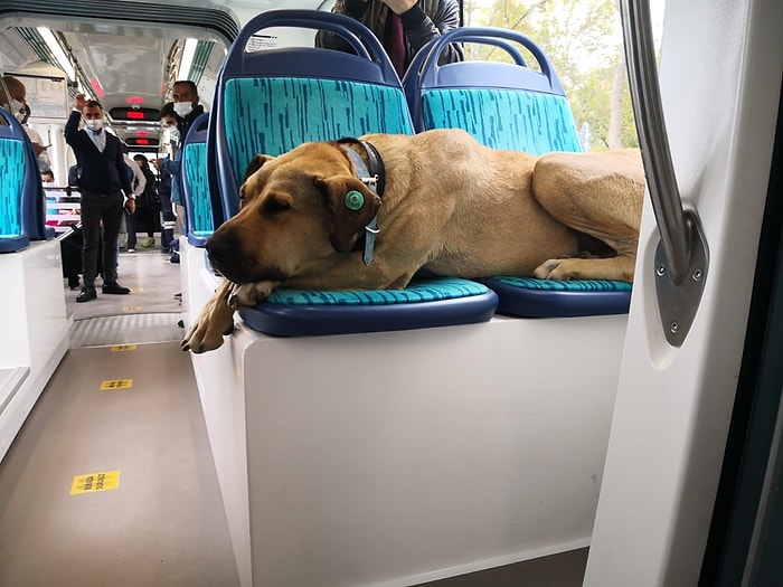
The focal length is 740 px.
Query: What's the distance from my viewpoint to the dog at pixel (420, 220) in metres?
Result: Somewhere near 1.40 metres.
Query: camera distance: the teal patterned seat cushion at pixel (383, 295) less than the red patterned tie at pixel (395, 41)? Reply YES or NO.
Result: YES
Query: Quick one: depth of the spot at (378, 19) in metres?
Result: Looks like 2.12 metres.
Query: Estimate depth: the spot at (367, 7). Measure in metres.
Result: Roughly 2.11 metres from the viewpoint.
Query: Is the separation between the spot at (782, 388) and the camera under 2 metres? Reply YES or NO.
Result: YES
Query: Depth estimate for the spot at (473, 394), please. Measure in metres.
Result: The camera is 1.35 metres from the spot at (473, 394).
